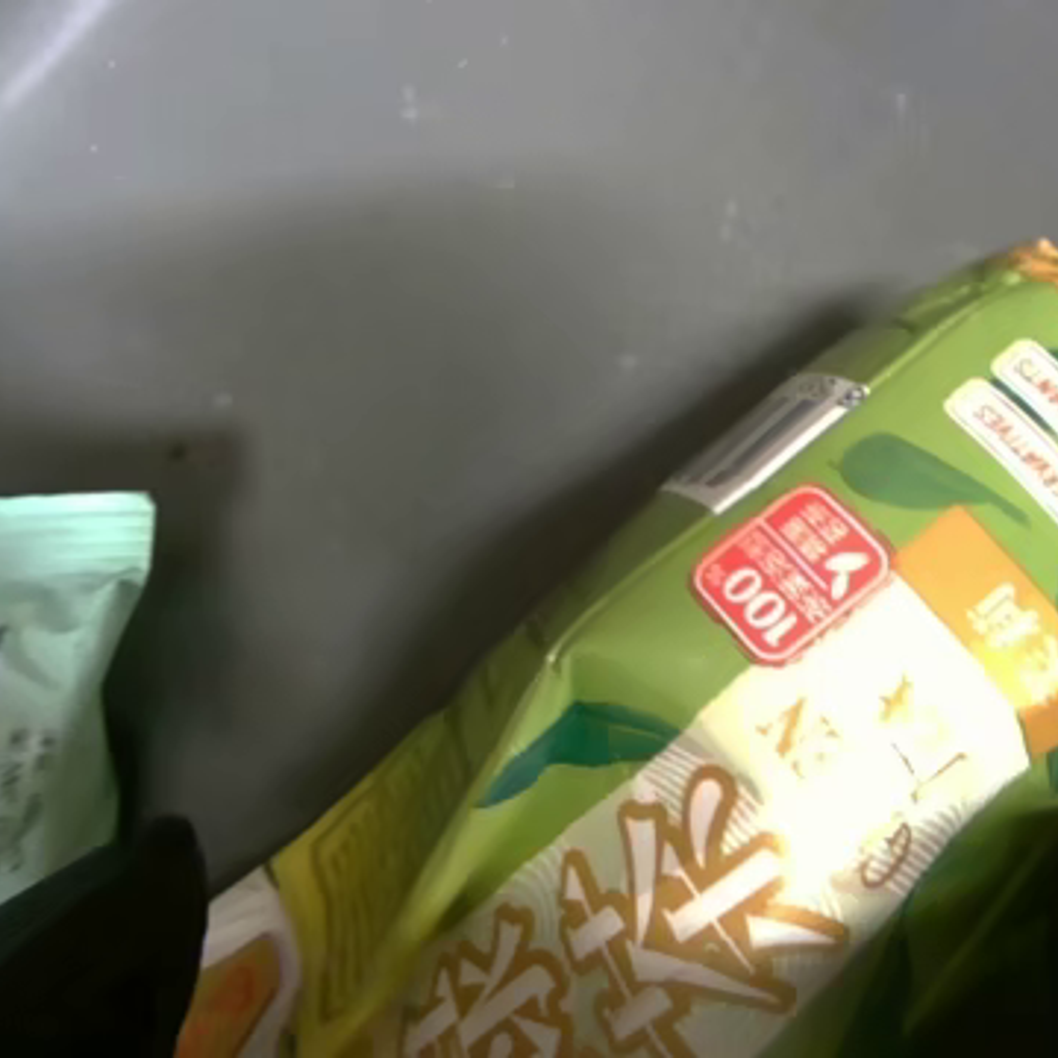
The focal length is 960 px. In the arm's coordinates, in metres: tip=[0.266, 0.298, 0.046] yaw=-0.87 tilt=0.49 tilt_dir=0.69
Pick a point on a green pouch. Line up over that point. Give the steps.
Green pouch: at (609, 809)
Spot straight below the gripper: (603, 870)
Offset right in the picture ≈ 0.001 m
Offset up in the picture ≈ 0.010 m
Picture right, in the arm's axes = (cos(yaw), sin(yaw)) = (cos(-0.87), sin(-0.87)) = (0.645, -0.764)
Picture up, in the arm's axes = (-sin(yaw), cos(yaw)) = (0.764, 0.645)
Move = offset right × picture right + offset up × picture up = 0.001 × (0.645, -0.764) + 0.010 × (0.764, 0.645) = (0.008, 0.006) m
Target = tip + move = (0.266, 0.298) + (0.008, 0.006) = (0.274, 0.304) m
Length of the move = √(0.008² + 0.006²) = 0.010 m
Lined up before moving (within 0.02 m)? 0.010 < 0.02, so yes
